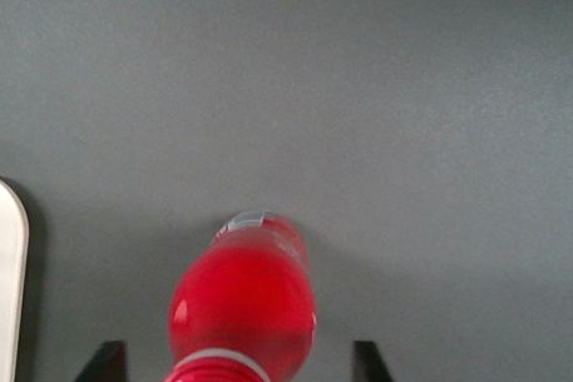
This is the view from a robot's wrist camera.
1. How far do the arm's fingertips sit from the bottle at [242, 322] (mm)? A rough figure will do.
approx. 21 millimeters
